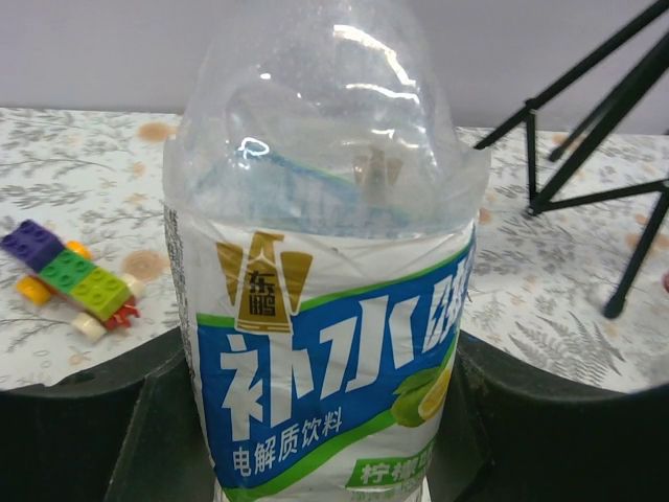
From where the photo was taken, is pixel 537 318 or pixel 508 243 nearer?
pixel 537 318

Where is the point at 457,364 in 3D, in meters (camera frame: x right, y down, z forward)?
(0.029, 0.024, 0.089)

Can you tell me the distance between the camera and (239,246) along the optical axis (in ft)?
0.227

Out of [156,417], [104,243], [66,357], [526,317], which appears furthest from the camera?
[526,317]

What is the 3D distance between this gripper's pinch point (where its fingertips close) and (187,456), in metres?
0.069

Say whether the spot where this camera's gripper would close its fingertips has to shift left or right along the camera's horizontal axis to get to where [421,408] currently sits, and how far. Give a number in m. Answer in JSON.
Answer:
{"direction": "right", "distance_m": 0.021}

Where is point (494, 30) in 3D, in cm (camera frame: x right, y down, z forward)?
(22.0, -29.2, 53.0)

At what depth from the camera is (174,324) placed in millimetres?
375

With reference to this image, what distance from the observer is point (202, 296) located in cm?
7.5

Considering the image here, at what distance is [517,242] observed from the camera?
0.504 metres

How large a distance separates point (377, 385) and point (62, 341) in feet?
1.197

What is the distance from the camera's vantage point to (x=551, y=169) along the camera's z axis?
1.975 feet

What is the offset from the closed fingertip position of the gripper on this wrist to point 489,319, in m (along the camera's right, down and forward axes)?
(0.174, 0.050, 0.282)

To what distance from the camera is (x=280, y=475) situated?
0.274ft

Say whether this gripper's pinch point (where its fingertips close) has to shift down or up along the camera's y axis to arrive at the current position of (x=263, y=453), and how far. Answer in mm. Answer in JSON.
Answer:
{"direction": "down", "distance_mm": 22}

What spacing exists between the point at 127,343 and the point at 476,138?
54.1 centimetres

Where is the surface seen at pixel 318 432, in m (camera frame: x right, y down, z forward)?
(-0.002, 0.035, 0.081)

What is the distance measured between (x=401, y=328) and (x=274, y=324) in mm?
24

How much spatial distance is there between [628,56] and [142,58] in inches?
26.76

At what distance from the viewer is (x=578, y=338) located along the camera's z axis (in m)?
0.435

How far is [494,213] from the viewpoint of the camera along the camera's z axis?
0.527 metres

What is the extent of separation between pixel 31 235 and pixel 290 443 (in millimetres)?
342

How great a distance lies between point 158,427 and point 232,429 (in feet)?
0.047

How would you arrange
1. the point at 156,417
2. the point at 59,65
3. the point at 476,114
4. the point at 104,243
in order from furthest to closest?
the point at 476,114
the point at 59,65
the point at 104,243
the point at 156,417

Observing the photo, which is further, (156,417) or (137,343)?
(137,343)

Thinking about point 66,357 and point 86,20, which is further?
point 86,20

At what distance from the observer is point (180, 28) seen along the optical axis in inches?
18.36
